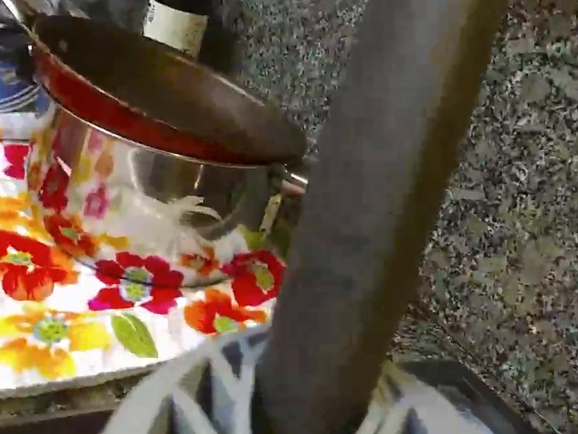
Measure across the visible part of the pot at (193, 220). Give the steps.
True size ≈ 17.1 cm
Opposite edges: (27, 177), (265, 239)
Size in the image = √((265 − 27)² + (239 − 177)²) = 246 px
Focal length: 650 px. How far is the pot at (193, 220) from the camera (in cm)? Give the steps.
Distance = focal length × true size / size in the image = 650 × 17.1 / 246 = 45.2 cm
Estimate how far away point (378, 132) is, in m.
0.08
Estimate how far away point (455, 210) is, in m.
0.52
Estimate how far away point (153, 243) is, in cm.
42.4
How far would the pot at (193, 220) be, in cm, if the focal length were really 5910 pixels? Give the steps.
Distance = focal length × true size / size in the image = 5910 × 17.1 / 246 = 410.8 cm
